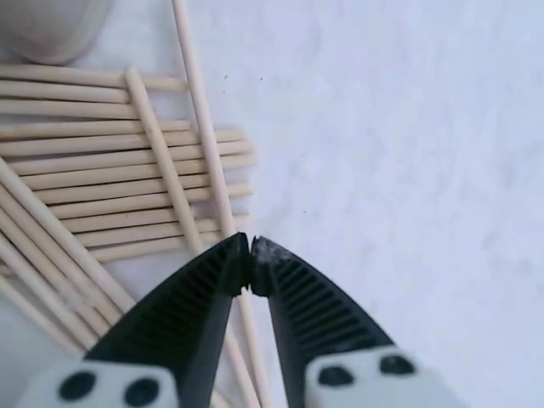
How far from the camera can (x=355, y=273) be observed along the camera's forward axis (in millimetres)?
166

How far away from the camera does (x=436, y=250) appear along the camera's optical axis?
0.553 feet

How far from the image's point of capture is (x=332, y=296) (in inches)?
3.95

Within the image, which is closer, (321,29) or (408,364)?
(408,364)

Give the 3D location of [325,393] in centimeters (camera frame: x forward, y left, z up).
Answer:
(7.2, -0.8, -3.5)

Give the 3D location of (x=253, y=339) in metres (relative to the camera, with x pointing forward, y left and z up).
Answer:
(0.160, 0.011, -0.057)

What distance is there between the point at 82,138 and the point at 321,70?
99mm

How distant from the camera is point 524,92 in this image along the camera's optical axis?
0.559ft

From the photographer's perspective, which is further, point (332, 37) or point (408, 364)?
point (332, 37)

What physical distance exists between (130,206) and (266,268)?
6.6 cm

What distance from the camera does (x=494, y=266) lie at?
0.17 m

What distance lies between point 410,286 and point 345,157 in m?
0.06

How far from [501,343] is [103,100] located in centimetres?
19.6

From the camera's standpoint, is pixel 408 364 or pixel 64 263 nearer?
pixel 408 364

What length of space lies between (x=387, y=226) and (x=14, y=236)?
0.15 meters

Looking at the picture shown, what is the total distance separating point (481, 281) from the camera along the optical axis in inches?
6.72

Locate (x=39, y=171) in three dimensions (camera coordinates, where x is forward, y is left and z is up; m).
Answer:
(0.144, 0.090, 0.012)

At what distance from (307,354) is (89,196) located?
10.7 cm

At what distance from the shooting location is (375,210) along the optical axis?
6.53 inches

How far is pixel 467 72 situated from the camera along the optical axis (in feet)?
0.55

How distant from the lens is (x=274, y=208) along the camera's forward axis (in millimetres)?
162
